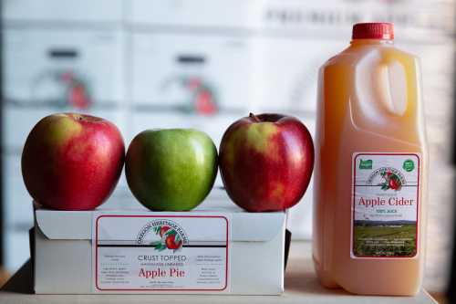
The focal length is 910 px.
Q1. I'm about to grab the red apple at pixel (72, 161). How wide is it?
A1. 3.6 inches

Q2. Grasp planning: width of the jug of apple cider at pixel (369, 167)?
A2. 4.0 inches

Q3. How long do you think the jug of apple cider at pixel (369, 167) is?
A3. 9.8 inches

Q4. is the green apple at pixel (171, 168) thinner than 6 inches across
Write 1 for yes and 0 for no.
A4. 1

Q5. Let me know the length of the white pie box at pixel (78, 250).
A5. 9.1 inches

